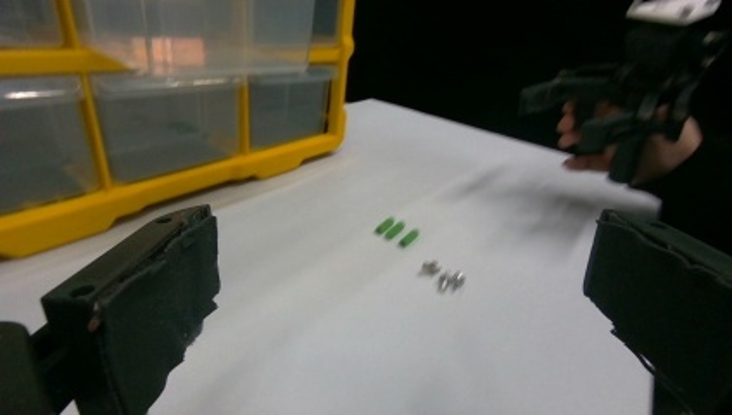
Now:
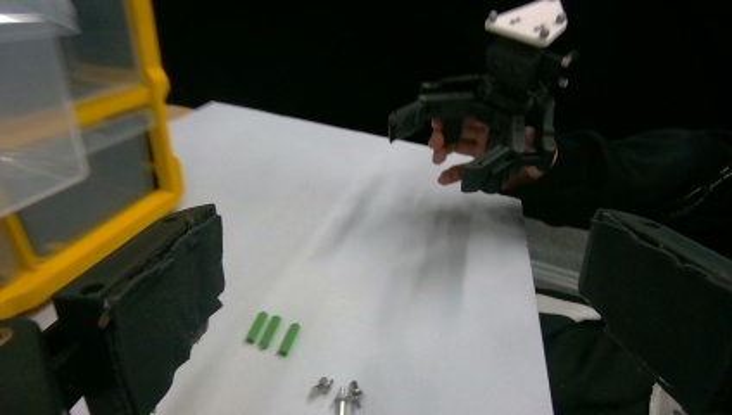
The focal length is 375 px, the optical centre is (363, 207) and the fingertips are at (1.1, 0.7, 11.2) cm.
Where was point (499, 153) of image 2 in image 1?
[622, 115]
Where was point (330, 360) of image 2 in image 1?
[440, 257]
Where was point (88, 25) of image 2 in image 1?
out of view
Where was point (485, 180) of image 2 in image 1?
[604, 139]
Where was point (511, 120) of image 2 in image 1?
[644, 98]
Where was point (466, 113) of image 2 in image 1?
[599, 95]
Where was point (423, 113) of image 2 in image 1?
[556, 92]
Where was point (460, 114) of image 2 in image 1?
[592, 97]
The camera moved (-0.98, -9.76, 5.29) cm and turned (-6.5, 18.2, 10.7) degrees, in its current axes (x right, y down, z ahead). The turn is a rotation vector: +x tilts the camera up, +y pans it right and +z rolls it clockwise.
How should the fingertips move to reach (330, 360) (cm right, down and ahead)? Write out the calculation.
Match in image 1: (440, 257)
Lens distortion: small
Without the rotation = (440, 257) rotated by (6.5, -18.2, -10.7) degrees = (324, 210)
Disparity in y = 210 - 360 = -150 px
Pixels from centre = 210 - 207 = 3 px
Depth = (focal length × move down - pixels from centre × move ahead) / disparity = (375 × (-9.76) - 3 × 5.29) / (-150) = (-3660 - 15.87) / (-150) = -3675.87 / (-150) = 24.5 cm
Right of the camera = (x - centre x) × depth / focal length = (330 - 363) × 24.5 / 375 = -2.2 cm
Down from the camera = (y - centre y) × depth / focal length = (360 - 207) × 24.5 / 375 = 10.0 cm
Offset = (right, down, depth) - fingertips = (-2.2, 10.0, 24.5) - (1.1, 0.7, 11.2) = (-3.3, 9.3, 13.3) cm
Between the fingers? no
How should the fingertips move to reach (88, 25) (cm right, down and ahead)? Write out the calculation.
Match in image 1: out of view, so can't triangulate
Depth ≈ 23.9 cm
Right of the camera ≈ -17.7 cm
Down from the camera ≈ -11.7 cm
Offset = (right, down, depth) - fingertips = (-17.7, -11.7, 23.9) - (1.1, 0.7, 11.2) = (-18.8, -12.4, 12.7) cm
Between the fingers? no
